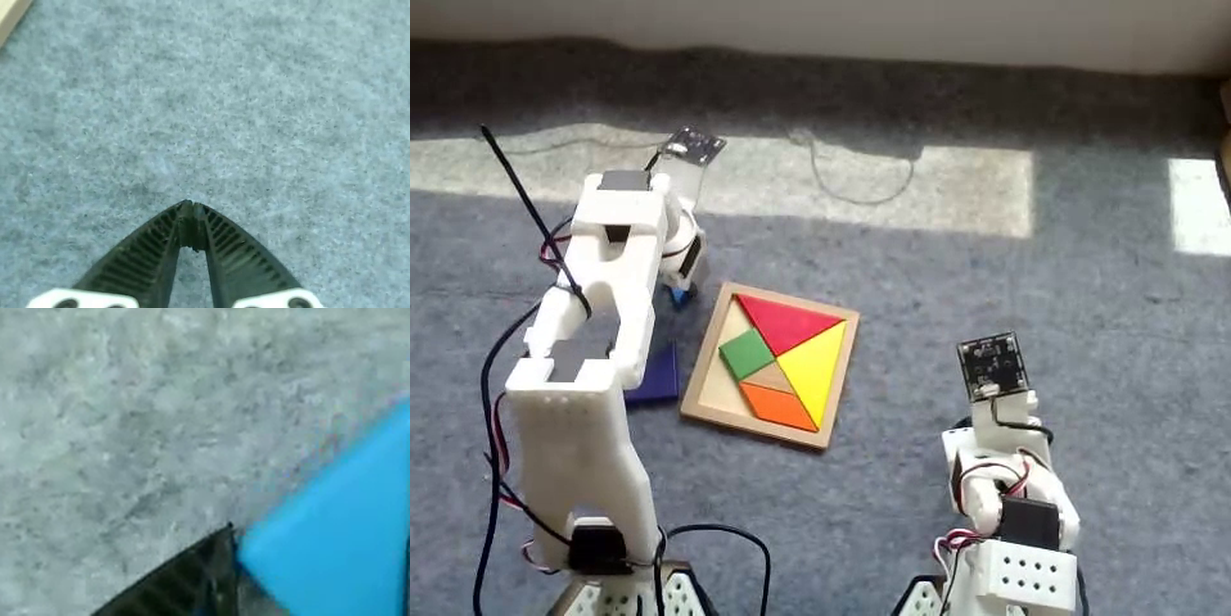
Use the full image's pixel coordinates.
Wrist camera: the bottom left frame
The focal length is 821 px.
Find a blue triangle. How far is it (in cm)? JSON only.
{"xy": [343, 564], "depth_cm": 11.6}
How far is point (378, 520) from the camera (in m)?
0.114
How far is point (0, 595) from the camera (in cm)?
12.9
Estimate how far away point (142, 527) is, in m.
0.124
